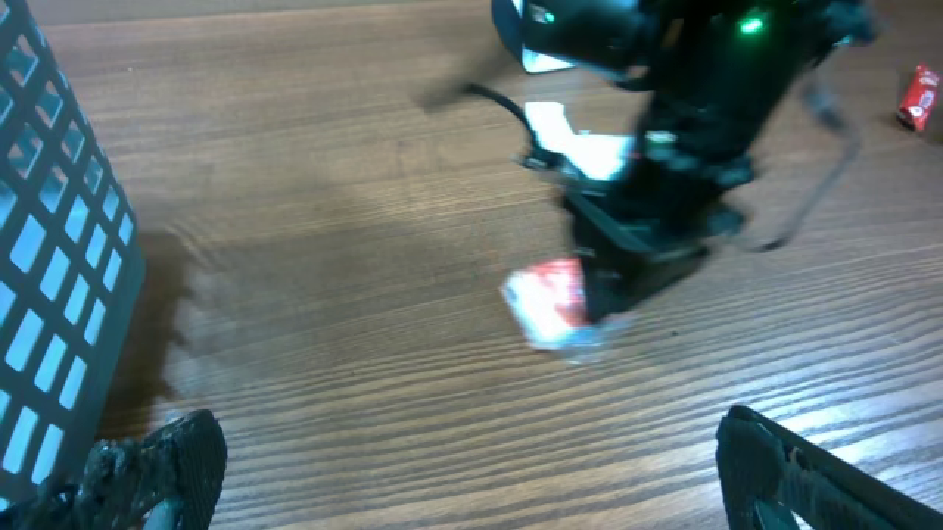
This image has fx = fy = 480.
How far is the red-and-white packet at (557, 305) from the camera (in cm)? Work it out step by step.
Actual span ≈ 8.1 cm
Edge pixels: (521, 269), (599, 347)
Apparent span = sqrt((599 - 521)^2 + (347 - 269)^2) = 110 px
Distance = focal length * actual span / apparent span = 480 * 8.1 / 110 = 35.3 cm
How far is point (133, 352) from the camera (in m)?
0.307
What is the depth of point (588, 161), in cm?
29.3
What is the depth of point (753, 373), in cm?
32.7
